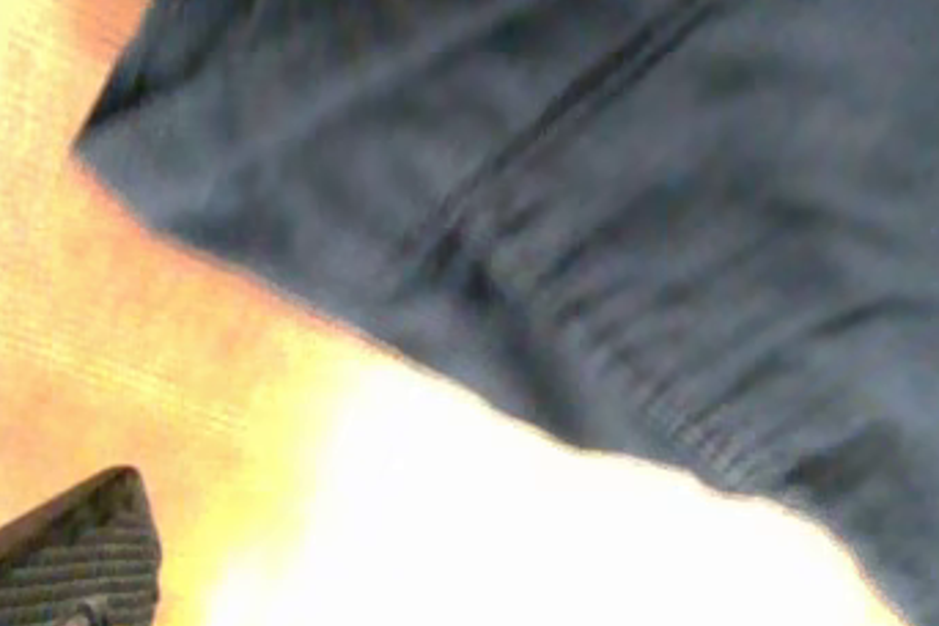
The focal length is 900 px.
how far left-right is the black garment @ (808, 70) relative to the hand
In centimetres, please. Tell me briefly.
About 3.5 cm to the right, I think.
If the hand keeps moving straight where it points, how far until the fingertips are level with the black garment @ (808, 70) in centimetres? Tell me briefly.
Around 6.0 cm forward.
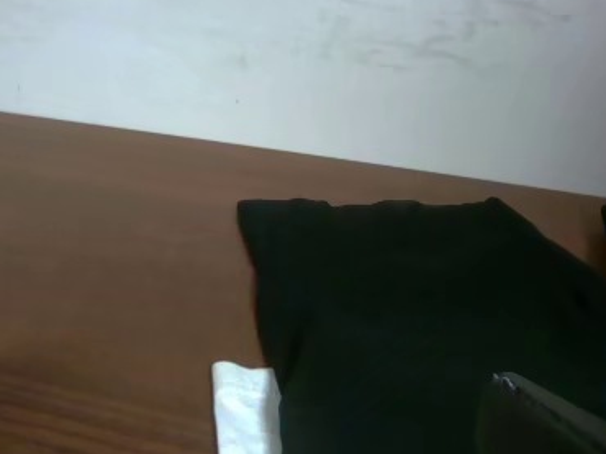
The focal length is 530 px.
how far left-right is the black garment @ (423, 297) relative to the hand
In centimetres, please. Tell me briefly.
About 13.9 cm to the right, I think.
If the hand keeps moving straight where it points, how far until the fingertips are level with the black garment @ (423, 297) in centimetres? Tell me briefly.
Around 25.4 cm forward.
